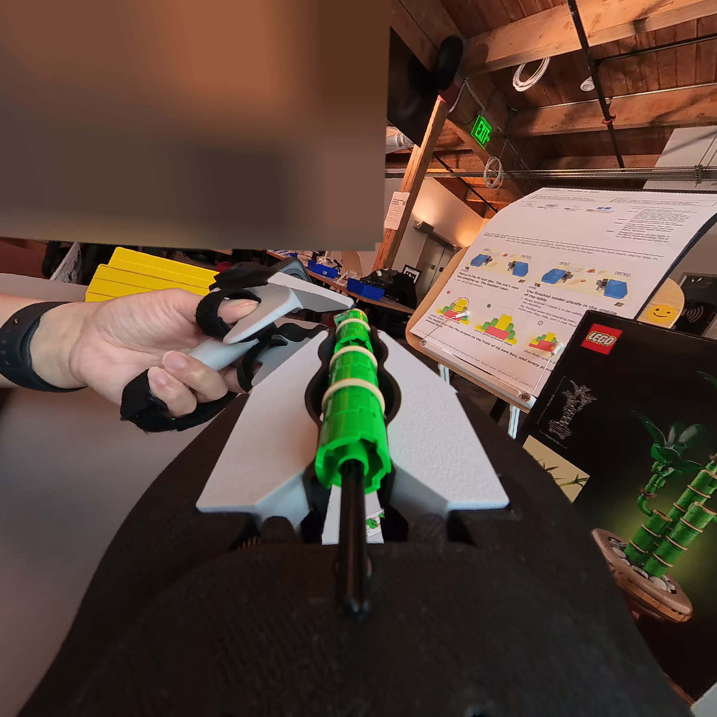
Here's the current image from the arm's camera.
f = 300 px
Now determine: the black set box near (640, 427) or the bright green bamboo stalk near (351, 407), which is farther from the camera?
the black set box
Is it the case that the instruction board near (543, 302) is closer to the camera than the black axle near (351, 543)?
no
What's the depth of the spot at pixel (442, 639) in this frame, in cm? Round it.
4 cm
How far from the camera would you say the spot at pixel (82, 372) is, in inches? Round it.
8 in
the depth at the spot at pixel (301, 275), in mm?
305 mm
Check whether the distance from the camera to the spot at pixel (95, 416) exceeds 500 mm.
no
